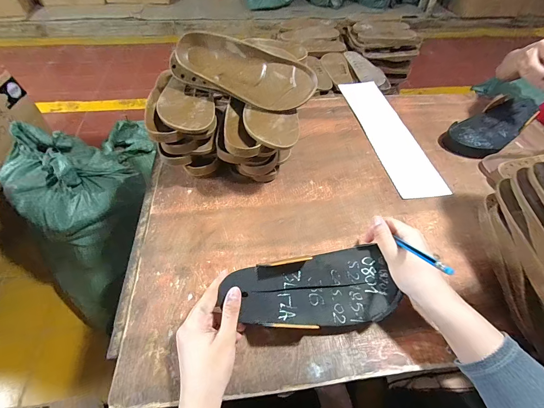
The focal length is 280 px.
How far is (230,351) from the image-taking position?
1.049 ft

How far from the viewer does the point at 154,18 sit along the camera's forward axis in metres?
2.249

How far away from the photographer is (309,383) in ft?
1.122

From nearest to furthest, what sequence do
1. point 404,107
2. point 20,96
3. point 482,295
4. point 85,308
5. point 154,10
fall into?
point 482,295, point 404,107, point 85,308, point 20,96, point 154,10

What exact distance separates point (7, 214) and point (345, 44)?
1528 millimetres

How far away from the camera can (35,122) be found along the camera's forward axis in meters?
1.140

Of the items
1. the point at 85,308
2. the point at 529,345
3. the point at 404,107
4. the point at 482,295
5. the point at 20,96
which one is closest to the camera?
the point at 529,345

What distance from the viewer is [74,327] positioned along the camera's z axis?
3.234ft

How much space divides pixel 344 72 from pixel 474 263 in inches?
31.55

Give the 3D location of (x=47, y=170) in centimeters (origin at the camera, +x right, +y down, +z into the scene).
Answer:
(-65.7, -9.8, 82.1)

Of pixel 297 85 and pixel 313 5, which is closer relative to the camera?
pixel 297 85

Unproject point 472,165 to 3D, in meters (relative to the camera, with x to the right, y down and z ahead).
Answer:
(0.418, -0.081, 0.587)

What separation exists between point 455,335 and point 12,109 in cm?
147.6

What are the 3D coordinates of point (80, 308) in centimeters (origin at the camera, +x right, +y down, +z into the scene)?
(-59.3, 32.3, 86.9)

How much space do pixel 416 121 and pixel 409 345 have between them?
1.634 ft

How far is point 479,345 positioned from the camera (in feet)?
1.005

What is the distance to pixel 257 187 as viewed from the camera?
1.736 feet

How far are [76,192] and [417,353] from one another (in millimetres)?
846

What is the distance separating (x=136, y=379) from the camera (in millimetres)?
341

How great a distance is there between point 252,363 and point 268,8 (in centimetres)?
266.5

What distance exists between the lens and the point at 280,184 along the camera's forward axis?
0.534m

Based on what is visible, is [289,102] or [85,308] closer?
[289,102]

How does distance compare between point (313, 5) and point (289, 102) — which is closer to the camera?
point (289, 102)
